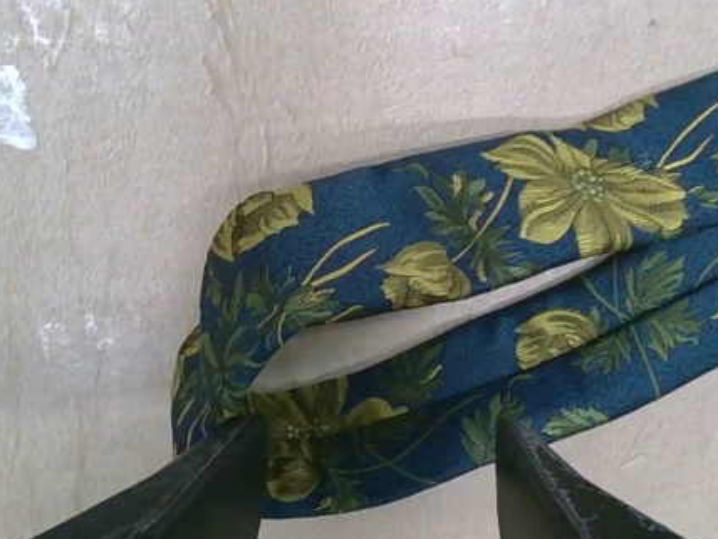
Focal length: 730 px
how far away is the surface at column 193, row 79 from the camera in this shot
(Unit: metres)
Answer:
Estimated at 0.165 metres.
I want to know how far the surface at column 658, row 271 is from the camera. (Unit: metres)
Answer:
The surface at column 658, row 271 sits about 0.183 metres away.
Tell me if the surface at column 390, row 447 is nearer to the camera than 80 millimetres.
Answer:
No
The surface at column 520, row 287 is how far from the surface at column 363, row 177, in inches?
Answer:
About 2.0 inches apart.
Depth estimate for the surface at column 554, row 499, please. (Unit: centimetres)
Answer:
9.4 centimetres, roughly.
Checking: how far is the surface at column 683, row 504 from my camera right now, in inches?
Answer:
The depth is 8.4 inches.
